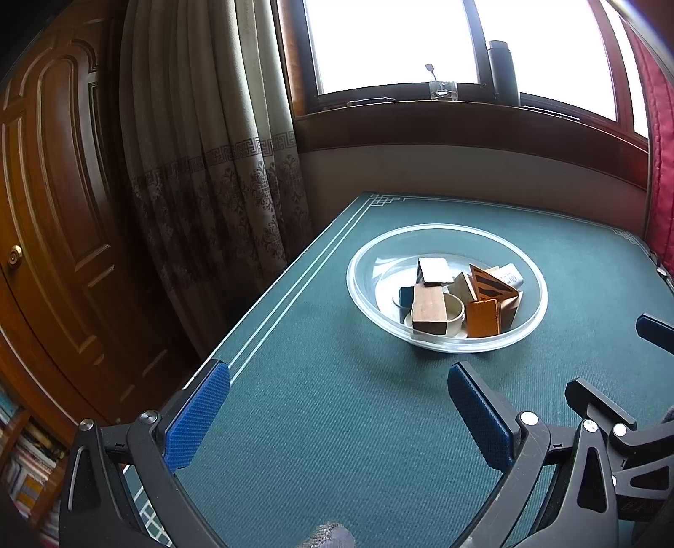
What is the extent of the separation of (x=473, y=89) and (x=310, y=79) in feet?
1.551

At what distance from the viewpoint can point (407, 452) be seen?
14.6cm

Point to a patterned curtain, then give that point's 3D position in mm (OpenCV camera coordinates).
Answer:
(210,168), at (-381, -352, 655)

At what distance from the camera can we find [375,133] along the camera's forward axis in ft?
1.846

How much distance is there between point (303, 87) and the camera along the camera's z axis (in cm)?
61.4

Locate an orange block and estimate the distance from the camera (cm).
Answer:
(484, 318), 20.2 cm

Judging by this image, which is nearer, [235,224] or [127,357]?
[235,224]

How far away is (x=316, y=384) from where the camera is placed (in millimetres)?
206

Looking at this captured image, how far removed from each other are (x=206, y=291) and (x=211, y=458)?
2.785 ft

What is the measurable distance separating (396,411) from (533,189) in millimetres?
605

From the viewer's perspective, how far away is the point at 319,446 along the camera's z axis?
0.525 ft

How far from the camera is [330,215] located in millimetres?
753

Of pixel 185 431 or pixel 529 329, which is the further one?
pixel 529 329

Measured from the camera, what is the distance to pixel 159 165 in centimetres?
61.1

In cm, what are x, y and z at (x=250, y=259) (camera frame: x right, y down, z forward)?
(-28.0, -8.3, 80.1)

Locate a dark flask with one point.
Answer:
(502, 68)

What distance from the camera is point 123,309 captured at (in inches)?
30.05

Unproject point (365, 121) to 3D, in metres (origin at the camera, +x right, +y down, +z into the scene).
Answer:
(0.070, -0.410, 0.553)

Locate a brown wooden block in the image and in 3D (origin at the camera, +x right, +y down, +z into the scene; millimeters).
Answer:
(429, 314), at (72, 23, 192)

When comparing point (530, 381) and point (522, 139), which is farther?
point (522, 139)

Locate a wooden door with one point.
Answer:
[55, 210]

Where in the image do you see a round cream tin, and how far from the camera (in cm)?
(455, 314), 21.4 cm

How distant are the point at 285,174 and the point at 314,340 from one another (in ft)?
1.897
